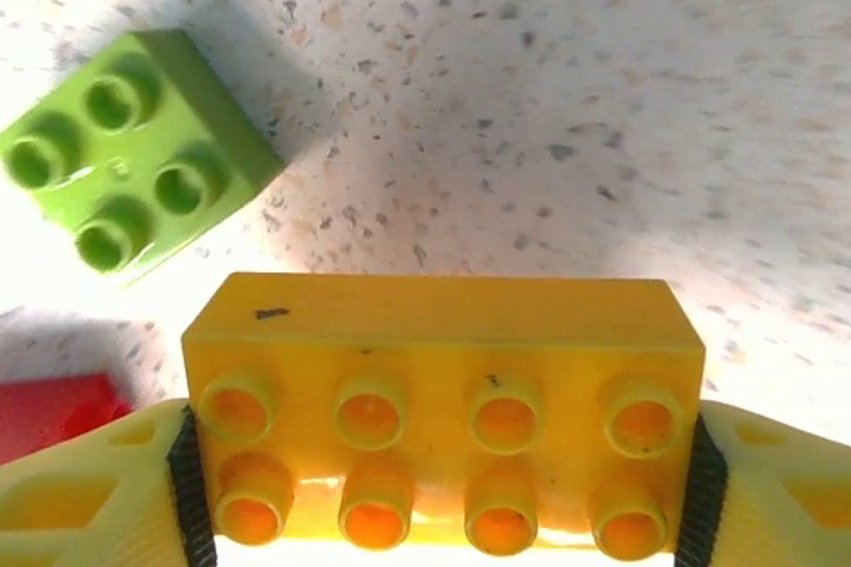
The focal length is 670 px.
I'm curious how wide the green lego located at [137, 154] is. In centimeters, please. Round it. About 3 centimeters, judging by the image.
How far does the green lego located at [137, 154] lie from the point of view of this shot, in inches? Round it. 4 inches, roughly.
